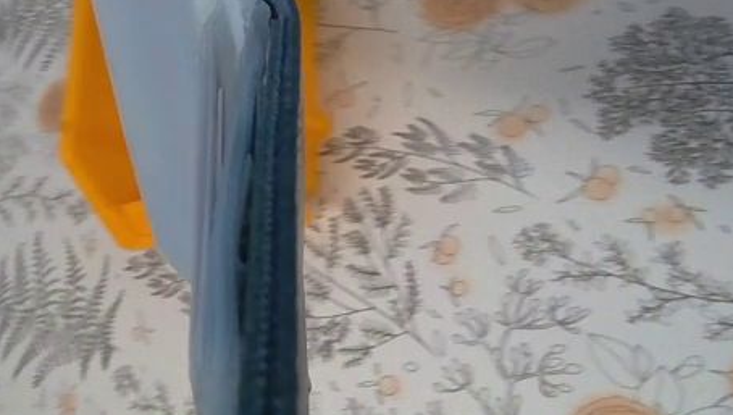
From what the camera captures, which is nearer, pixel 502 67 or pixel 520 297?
pixel 520 297

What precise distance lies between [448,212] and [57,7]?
35.0cm

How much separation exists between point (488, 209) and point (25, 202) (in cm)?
32.4

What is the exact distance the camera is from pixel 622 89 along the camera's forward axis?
31.4 centimetres

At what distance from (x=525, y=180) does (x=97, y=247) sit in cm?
26.0

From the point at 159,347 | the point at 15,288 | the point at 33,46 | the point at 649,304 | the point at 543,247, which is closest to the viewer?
the point at 649,304

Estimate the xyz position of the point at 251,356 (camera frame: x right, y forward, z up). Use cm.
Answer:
(-1.3, 7.6, -1.7)

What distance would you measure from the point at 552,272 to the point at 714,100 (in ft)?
0.291

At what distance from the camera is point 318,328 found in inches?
13.48

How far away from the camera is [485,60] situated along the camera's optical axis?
34.3 centimetres

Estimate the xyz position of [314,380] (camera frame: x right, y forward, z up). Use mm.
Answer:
(-26, 337, -85)

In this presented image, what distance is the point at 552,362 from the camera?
0.296 meters

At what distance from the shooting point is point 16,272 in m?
0.447

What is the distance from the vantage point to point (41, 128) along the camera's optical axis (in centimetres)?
47.2

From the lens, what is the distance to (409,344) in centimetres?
32.2

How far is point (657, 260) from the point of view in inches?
11.46

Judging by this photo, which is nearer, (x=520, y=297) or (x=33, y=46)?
(x=520, y=297)

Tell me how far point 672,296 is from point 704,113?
0.073 metres

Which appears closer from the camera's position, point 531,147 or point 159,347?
point 531,147

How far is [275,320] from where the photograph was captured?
79mm

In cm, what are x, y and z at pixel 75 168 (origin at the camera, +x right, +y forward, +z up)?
(-15.1, 34.2, 2.1)

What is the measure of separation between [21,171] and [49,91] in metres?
0.062

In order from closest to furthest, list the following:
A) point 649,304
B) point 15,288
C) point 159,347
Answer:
1. point 649,304
2. point 159,347
3. point 15,288
